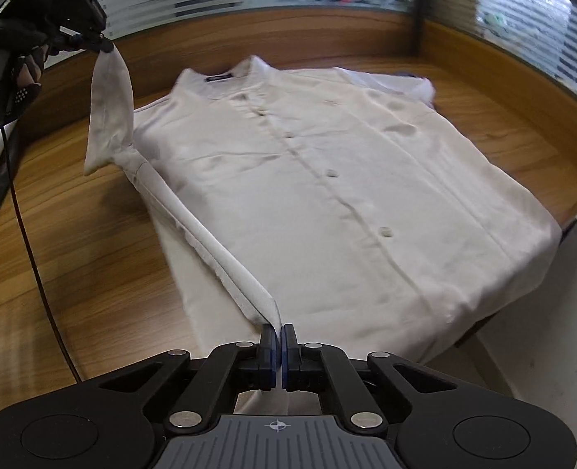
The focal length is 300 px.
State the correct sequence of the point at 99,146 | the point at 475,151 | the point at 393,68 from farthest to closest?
the point at 393,68 > the point at 475,151 > the point at 99,146

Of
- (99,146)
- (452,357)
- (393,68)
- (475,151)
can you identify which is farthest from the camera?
(452,357)

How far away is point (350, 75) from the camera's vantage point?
506mm

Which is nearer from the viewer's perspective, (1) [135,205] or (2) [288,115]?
(1) [135,205]

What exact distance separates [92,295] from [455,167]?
0.427 metres

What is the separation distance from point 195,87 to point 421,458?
1.903ft

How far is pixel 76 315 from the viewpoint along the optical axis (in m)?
0.216

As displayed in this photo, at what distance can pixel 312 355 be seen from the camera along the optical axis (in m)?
0.092

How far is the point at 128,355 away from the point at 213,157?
244 millimetres

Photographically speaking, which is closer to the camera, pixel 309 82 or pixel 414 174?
pixel 414 174

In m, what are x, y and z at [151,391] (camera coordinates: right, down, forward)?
(-0.031, 0.036, 0.059)

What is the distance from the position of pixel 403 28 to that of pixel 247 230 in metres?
0.763

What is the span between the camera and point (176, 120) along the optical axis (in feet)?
1.409

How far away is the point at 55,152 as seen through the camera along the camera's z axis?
0.407 meters

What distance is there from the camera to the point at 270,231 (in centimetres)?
27.8

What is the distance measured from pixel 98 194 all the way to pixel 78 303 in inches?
5.94

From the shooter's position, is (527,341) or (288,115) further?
(527,341)

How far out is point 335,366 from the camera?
78 millimetres

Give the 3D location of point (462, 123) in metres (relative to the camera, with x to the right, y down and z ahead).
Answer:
(0.299, -0.196, 0.446)

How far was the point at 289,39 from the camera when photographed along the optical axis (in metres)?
0.585

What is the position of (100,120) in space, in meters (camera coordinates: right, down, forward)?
(-0.200, -0.127, 0.270)

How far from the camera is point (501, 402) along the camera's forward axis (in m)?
0.051

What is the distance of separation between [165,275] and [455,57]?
0.769 m
